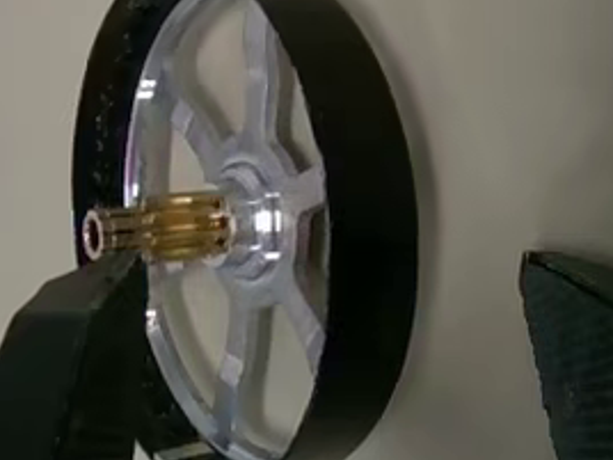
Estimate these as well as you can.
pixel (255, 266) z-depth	15.4 cm
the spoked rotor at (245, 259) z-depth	15.6 cm
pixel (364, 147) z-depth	12.4 cm
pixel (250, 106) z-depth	15.2 cm
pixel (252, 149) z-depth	15.1 cm
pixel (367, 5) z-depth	13.4 cm
